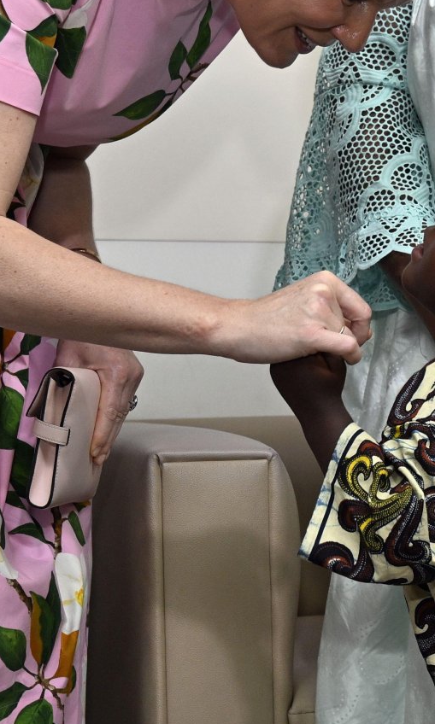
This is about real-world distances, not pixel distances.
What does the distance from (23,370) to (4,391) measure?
0.04m

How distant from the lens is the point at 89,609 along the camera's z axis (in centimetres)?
171

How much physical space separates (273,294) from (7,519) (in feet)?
1.34

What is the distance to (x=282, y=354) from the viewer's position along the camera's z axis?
3.83 feet

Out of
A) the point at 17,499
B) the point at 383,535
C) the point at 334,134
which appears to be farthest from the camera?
the point at 334,134

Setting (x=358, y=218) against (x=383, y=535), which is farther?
(x=358, y=218)

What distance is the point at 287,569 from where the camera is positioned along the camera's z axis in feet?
5.35

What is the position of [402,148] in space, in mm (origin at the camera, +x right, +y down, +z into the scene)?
(208, -241, 1628)

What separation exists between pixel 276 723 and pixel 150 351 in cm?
64

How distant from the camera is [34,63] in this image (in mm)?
1191

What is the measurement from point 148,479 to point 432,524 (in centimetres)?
48

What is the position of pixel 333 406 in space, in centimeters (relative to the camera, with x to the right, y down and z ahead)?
(11, 4, 130)

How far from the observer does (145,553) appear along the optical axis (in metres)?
1.61

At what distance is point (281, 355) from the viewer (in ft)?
3.84

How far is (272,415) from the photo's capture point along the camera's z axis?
2.56m

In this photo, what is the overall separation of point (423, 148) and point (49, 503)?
0.60 metres

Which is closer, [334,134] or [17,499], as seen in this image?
[17,499]

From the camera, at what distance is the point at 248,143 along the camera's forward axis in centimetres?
262

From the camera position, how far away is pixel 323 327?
1155mm

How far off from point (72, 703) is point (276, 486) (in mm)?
331

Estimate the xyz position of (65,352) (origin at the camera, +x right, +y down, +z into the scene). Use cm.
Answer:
(-16, -1, 152)

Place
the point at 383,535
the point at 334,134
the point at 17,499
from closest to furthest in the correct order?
the point at 383,535 → the point at 17,499 → the point at 334,134
